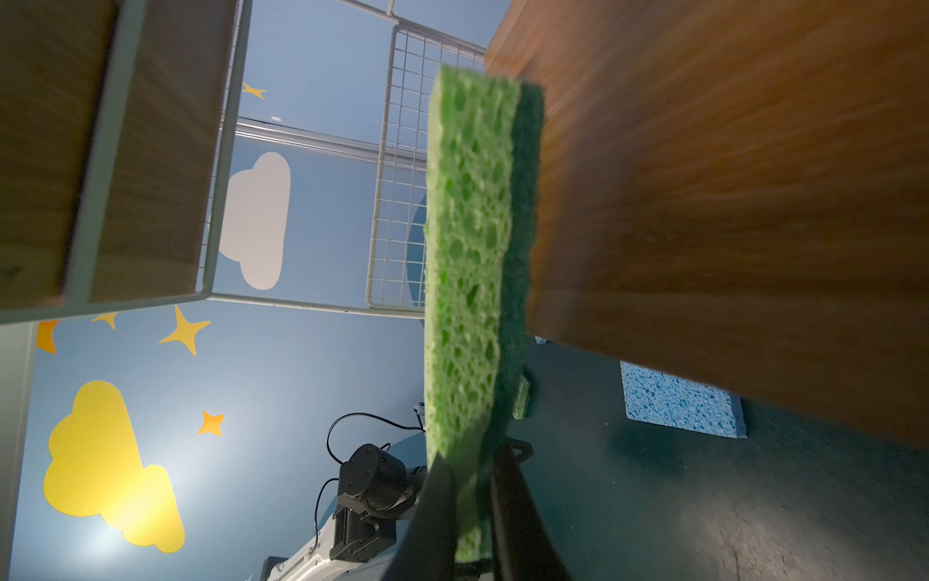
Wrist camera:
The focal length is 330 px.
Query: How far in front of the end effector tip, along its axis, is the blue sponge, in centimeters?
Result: 17.6 cm.
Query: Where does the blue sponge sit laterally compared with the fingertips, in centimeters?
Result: Right by 20.6 cm.
